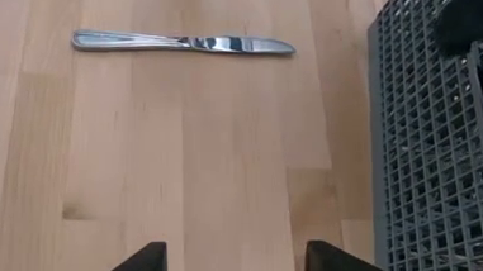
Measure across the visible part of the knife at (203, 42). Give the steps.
Real span ~ 21.2 cm
Edge pixels: (72, 39), (289, 44)
Span in pixels = sqrt((289 - 72)**2 + (44 - 39)**2) = 217 px
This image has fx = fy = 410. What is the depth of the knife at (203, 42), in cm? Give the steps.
Depth = focal length * real span / span in pixels = 410 * 21.2 / 217 = 40.1 cm
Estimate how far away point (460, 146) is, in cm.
27.9
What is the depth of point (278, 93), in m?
0.400
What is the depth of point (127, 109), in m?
0.361
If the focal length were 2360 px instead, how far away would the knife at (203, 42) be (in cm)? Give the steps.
Depth = focal length * real span / span in pixels = 2360 * 21.2 / 217 = 230.6 cm
